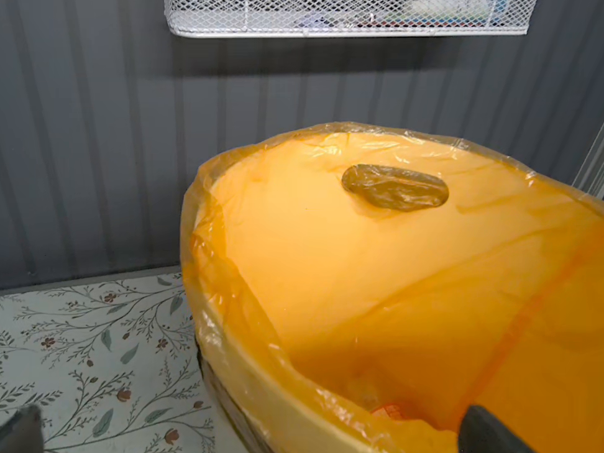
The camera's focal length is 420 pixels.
> Determine the left-right offset of the orange bag @ (458, 311) from the fingertips. Give it in centimetres. Answer in a sentence.
With respect to the gripper tips, the lateral displacement of the orange bag @ (458, 311) is 18.9 cm to the right.
> How far is the orange bag @ (458, 311) from me, looking through this camera (centimetres)? Answer in a sentence.
The estimated depth of the orange bag @ (458, 311) from the camera is 37.0 cm.
